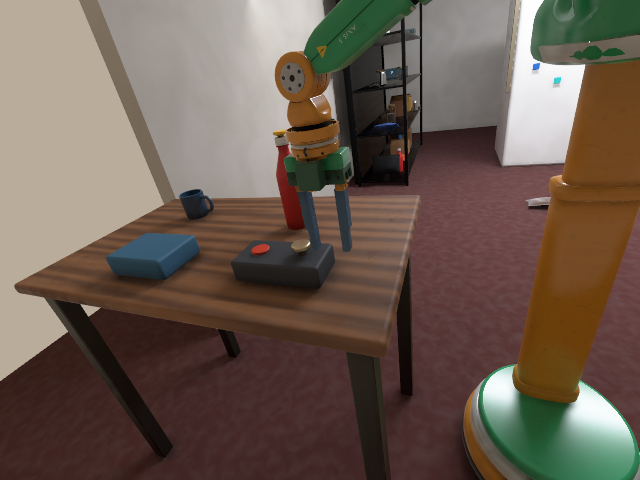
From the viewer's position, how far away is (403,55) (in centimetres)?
258.2

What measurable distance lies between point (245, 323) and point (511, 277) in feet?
5.38

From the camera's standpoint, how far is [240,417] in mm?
1204

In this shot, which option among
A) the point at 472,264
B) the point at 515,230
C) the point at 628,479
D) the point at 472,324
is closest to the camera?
the point at 628,479

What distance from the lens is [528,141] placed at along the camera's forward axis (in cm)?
295.7

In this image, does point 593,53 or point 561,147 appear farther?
point 561,147

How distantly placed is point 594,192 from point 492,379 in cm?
63.8

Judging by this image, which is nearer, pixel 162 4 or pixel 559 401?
pixel 559 401

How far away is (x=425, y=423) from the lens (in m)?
1.08

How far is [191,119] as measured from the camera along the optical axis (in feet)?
4.46

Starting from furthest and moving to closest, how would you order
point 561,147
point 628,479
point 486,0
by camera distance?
point 486,0
point 561,147
point 628,479

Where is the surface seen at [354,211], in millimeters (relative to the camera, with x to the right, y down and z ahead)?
(90, -75, 819)

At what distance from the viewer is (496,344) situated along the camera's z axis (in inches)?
51.78

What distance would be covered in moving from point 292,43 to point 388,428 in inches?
92.30

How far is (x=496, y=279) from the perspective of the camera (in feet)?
5.50

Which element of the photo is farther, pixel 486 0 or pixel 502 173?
pixel 486 0

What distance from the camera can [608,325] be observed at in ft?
4.30

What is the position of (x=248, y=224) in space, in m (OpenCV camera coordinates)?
(-0.195, -0.042, 0.853)

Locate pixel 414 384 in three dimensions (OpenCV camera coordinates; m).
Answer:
(0.367, 0.561, 1.213)

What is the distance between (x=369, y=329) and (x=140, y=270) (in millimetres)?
504

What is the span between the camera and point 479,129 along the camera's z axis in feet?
15.56

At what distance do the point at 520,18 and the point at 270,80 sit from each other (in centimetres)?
221.6

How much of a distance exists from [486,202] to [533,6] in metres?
1.61
